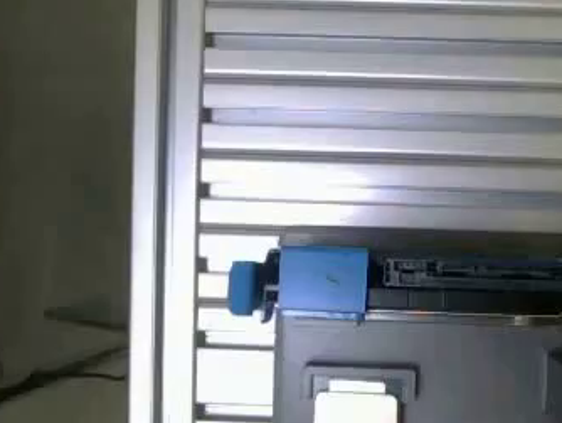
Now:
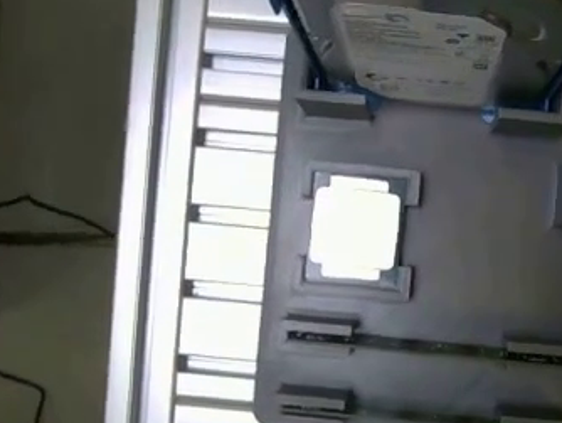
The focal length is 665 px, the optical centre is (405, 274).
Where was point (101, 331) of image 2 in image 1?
[110, 404]
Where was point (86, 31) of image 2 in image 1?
[77, 110]
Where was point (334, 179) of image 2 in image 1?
[332, 383]
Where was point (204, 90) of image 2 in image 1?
[201, 292]
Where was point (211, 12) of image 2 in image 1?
[203, 217]
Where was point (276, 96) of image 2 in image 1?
hidden
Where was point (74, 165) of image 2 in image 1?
[73, 244]
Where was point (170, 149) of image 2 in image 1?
[173, 350]
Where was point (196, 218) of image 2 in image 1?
[201, 413]
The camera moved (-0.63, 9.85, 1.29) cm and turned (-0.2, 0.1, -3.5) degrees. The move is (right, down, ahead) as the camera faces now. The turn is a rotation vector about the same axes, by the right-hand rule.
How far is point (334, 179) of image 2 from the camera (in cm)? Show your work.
Match in image 1: (332, 383)
Lens distortion: small
Corrected for the turn = (332, 383) rotated by (0.2, -0.1, 3.5) degrees = (324, 376)
Disparity in y = 376 - 179 = 197 px
Pixels from centre = 376 - 274 = 102 px
Depth = (focal length * move down - pixels from centre * move ahead) / disparity = (665 * 9.85 - 102 * 1.29) / 197 = (6550.25 - 131.58) / 197 = 6418.67 / 197 = 32.6 cm
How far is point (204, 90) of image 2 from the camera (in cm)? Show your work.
Match in image 1: (201, 292)
Lens distortion: small
Corrected for the turn = (201, 292) rotated by (0.2, -0.1, 3.5) degrees = (199, 277)
Disparity in y = 277 - 90 = 187 px
Pixels from centre = 277 - 274 = 3 px
Depth = (focal length * move down - pixels from centre * move ahead) / disparity = (665 * 9.85 - 3 * 1.29) / 187 = (6550.25 - 3.87) / 187 = 6546.38 / 187 = 35.0 cm
